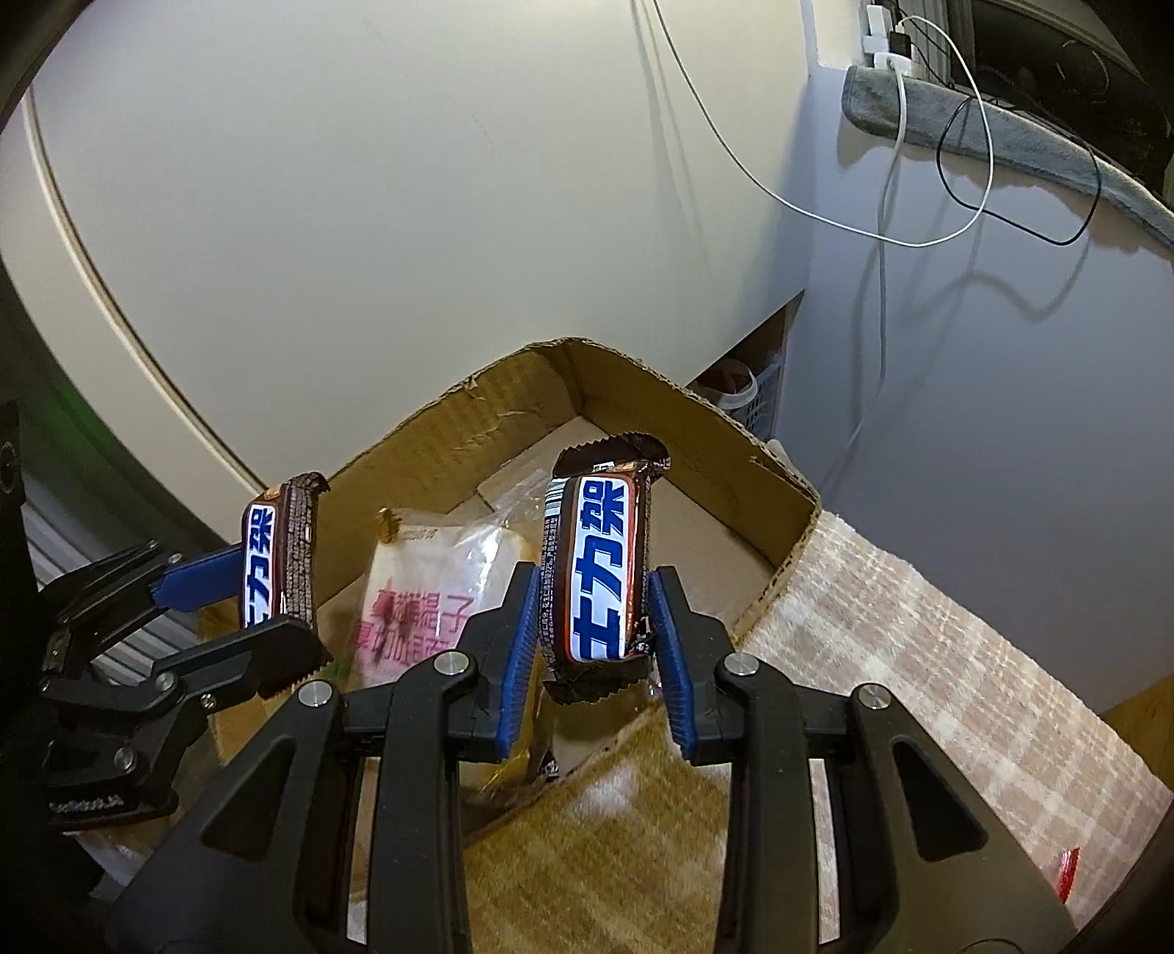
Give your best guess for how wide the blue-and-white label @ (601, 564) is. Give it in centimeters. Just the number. 1.5
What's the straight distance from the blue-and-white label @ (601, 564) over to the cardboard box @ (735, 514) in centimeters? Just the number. 11.0
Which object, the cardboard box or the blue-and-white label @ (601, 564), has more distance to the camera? cardboard box
